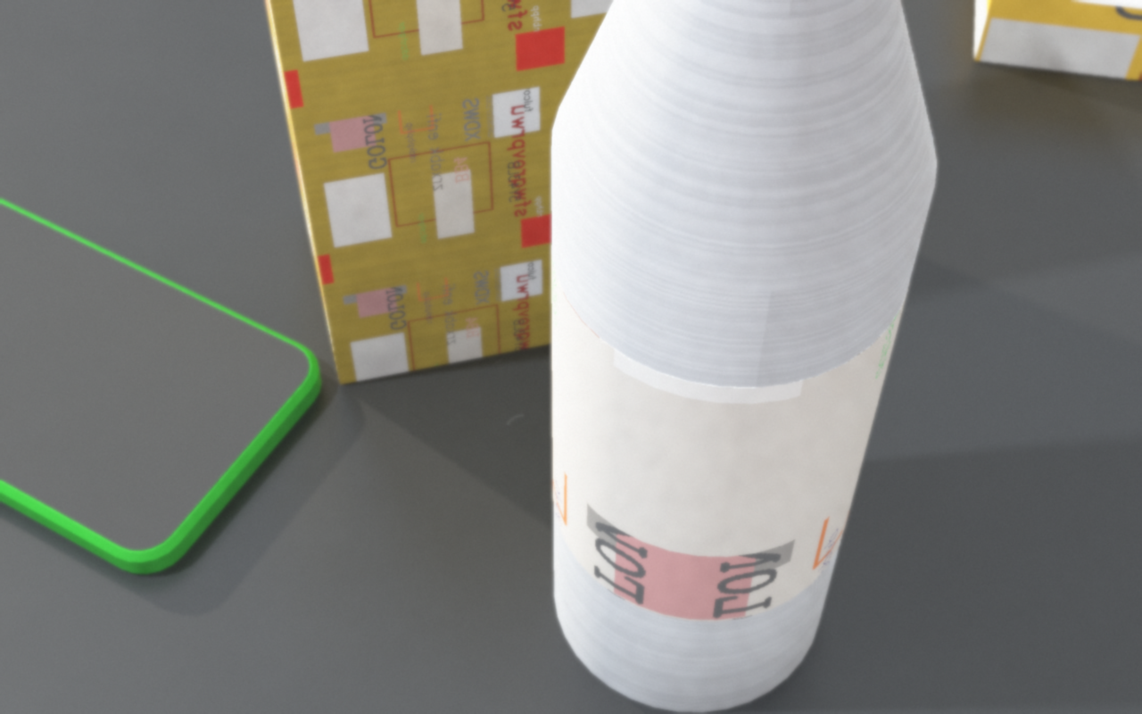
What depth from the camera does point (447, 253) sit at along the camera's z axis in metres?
0.362

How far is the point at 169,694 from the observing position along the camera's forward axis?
1.109 ft

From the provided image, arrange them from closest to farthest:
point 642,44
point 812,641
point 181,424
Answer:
point 642,44 < point 812,641 < point 181,424

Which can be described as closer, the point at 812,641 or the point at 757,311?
the point at 757,311

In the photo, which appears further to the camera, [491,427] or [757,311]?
[491,427]

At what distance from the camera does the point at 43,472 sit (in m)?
0.363

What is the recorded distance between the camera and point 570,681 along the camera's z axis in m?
0.340

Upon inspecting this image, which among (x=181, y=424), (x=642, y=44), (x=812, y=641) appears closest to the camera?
(x=642, y=44)

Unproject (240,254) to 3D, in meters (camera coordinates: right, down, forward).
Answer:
(-0.087, -0.027, 0.416)

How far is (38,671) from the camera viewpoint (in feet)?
1.120

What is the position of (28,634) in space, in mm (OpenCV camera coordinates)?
(-120, 61, 347)

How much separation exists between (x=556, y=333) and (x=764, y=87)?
7.4 centimetres

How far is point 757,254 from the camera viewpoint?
0.736ft

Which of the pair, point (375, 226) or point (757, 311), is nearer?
point (757, 311)

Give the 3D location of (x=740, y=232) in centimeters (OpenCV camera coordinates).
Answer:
(2.4, -1.8, 22.3)

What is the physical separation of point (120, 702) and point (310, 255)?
131mm

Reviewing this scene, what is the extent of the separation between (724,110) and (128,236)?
0.816ft

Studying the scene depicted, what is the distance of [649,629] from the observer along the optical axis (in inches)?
12.27

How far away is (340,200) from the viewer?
34.0 centimetres

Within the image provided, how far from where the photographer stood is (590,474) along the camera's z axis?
284 millimetres

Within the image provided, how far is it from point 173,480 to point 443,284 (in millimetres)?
77

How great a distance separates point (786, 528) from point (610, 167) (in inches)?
3.40

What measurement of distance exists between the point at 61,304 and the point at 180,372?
39mm
